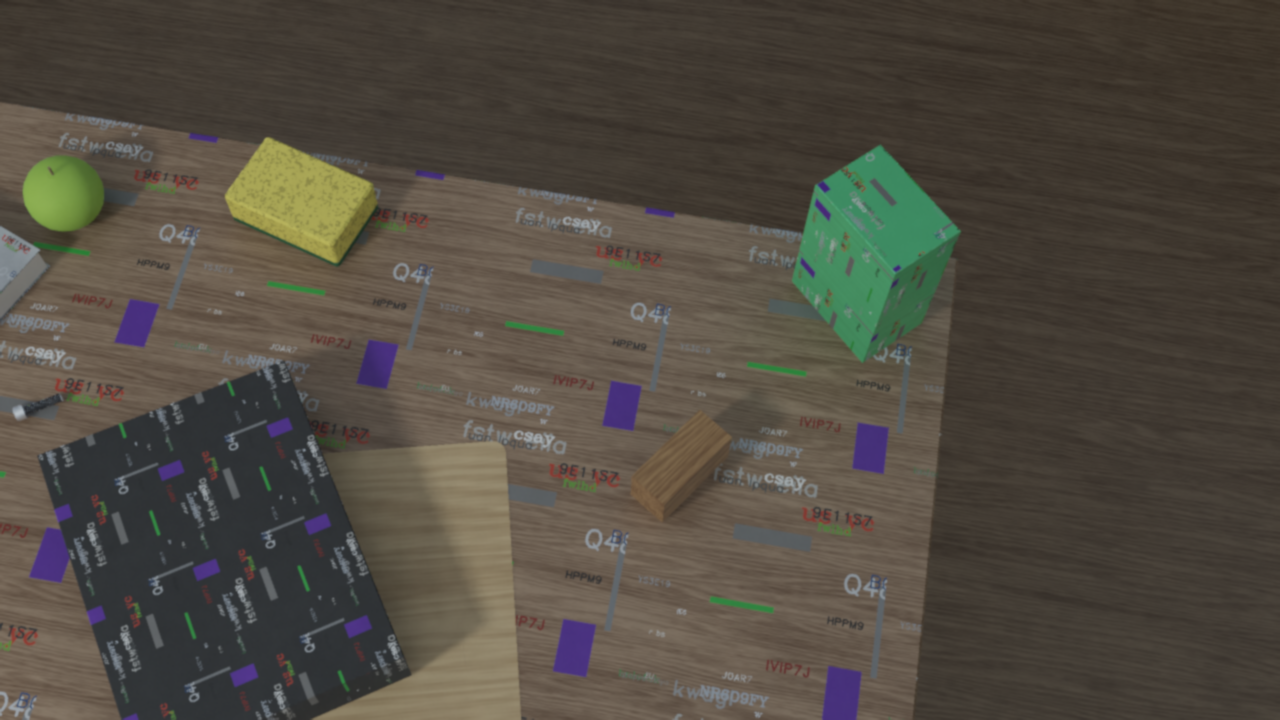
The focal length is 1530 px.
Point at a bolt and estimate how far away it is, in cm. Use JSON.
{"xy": [36, 406], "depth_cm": 123.2}
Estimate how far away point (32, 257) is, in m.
1.27
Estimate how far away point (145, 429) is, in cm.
117.6
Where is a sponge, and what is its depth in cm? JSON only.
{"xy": [302, 201], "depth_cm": 128.7}
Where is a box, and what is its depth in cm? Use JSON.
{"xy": [872, 252], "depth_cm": 115.3}
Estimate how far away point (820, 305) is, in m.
1.29
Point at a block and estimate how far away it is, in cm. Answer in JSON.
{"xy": [680, 465], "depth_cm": 119.1}
